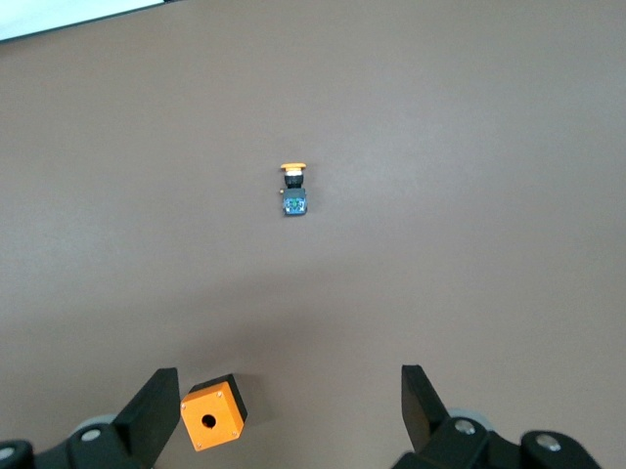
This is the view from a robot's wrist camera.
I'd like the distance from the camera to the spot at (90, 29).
about 59.2 cm
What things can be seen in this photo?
A small push-button-like part, an orange and black block, gripper fingers, a plain surface
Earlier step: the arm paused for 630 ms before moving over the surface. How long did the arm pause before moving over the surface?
630 ms
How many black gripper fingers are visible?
Two
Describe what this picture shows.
A plain greyish-beige surface holds a small part with a yellow cap and blue base, with an orange and black block near the black gripper fingers at the bottom.
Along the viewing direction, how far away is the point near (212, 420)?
about 56.8 cm
